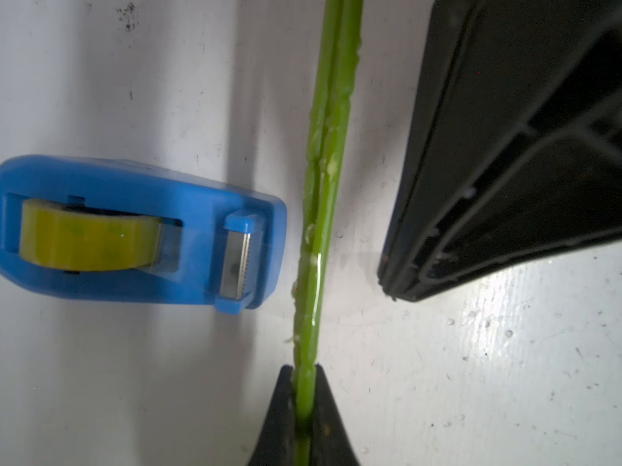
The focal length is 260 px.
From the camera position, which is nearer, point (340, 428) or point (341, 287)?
point (340, 428)

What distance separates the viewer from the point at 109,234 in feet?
0.30

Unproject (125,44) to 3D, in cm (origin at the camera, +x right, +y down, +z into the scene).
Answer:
(-10.2, -9.7, 13.7)

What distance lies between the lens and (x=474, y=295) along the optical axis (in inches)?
5.47

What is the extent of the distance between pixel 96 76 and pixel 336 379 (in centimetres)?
20.9

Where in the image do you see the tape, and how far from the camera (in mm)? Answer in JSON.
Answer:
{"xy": [89, 234], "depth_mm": 89}

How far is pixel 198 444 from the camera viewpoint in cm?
16.1

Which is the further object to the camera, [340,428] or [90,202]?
[90,202]

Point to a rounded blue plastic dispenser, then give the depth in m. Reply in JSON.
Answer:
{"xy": [138, 279], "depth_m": 0.110}

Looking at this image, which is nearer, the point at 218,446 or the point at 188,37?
the point at 188,37

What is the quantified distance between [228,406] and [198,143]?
0.474 feet

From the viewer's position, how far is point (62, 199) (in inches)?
3.86

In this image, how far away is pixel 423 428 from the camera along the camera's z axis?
14.9 centimetres

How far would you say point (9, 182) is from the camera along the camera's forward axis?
0.323ft

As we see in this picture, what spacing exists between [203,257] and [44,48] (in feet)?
0.50

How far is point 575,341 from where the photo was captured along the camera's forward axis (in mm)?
138

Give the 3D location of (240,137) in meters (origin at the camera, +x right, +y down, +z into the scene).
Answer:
(-0.038, -0.048, 0.138)

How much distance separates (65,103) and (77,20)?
43mm

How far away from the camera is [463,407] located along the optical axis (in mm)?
146
